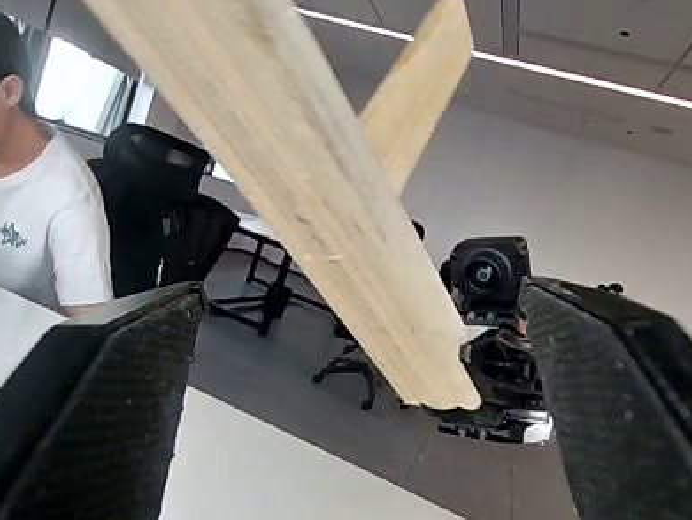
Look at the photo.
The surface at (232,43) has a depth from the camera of 0.101 m.
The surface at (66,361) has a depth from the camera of 0.064 m.
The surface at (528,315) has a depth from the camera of 0.099 m.
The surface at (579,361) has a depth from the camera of 0.077 m.
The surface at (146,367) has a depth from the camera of 0.076 m.
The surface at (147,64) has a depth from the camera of 0.105 m.
